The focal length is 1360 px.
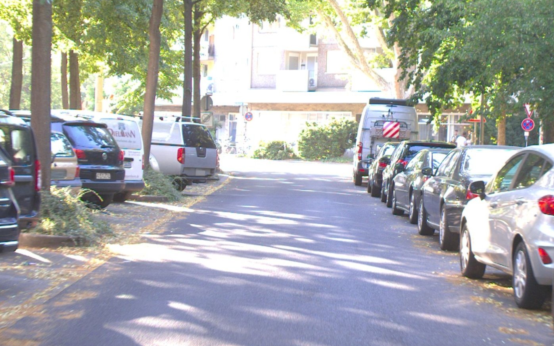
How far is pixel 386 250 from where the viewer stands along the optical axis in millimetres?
17361

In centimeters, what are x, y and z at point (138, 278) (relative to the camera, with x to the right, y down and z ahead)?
(-140, 106, 1372)

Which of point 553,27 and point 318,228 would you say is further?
point 553,27

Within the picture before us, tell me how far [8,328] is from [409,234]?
36.6 ft

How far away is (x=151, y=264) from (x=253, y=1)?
3474 centimetres

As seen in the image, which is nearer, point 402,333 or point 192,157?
point 402,333

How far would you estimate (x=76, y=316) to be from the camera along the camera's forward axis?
10850 mm

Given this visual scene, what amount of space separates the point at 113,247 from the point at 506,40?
1395 centimetres

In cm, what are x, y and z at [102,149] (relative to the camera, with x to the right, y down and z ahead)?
(-305, -41, 2381)

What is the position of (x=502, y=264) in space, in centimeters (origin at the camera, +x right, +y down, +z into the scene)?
(238, 96, 1436)

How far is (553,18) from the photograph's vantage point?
93.2 ft

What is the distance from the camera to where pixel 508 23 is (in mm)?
28930

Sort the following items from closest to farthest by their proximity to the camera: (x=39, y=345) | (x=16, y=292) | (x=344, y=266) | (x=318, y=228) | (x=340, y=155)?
1. (x=39, y=345)
2. (x=16, y=292)
3. (x=344, y=266)
4. (x=318, y=228)
5. (x=340, y=155)

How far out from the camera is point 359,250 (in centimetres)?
1727

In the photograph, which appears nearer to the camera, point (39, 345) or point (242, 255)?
point (39, 345)

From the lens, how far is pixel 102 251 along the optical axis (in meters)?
16.5

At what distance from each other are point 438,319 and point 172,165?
2188 cm

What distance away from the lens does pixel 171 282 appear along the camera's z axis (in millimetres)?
13347

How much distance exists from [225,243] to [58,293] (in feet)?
19.2

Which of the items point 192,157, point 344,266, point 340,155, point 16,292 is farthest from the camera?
point 340,155

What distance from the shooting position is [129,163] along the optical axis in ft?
79.6

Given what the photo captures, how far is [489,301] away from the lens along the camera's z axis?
1245 cm

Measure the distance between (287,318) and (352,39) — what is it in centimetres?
6276
